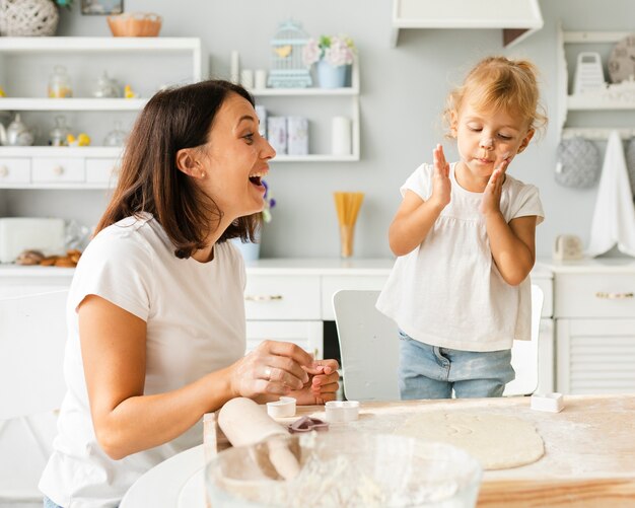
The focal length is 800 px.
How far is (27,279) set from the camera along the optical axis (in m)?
3.19

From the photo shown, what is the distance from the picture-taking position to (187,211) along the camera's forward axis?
140 cm

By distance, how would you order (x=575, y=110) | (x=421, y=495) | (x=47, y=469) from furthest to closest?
(x=575, y=110)
(x=47, y=469)
(x=421, y=495)

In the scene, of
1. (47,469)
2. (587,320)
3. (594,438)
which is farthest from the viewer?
(587,320)

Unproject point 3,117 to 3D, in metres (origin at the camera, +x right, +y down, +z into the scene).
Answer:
(-1.44, -0.63, 3.64)

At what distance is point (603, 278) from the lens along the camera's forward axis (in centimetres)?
302

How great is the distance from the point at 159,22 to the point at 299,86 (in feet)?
2.18

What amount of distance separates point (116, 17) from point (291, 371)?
2.75m

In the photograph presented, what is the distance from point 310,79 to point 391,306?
182 centimetres

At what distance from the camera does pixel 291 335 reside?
121 inches

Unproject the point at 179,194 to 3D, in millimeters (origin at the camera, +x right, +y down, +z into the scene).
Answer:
(-245, -106, 1405)

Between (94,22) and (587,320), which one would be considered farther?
(94,22)

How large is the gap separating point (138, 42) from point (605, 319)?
2217 mm

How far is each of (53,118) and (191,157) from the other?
2.52m

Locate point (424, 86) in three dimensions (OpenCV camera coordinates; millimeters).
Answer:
(484, -758, 3600)

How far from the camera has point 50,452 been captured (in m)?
2.21

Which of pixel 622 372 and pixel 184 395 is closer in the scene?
pixel 184 395

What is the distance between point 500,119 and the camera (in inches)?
69.5

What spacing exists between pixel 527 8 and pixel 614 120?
0.79 m

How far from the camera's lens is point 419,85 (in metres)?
3.60

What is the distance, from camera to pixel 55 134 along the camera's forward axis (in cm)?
353

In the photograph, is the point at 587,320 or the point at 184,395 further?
the point at 587,320

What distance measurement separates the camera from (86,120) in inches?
144
